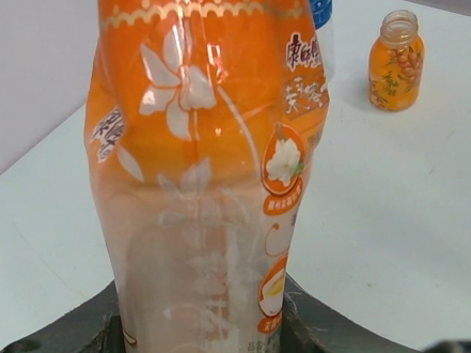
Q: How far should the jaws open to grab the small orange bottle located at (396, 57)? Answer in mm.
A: Roughly 58 millimeters
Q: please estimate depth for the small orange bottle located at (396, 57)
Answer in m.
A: Roughly 0.483 meters
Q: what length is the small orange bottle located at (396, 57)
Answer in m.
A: Roughly 0.118 meters
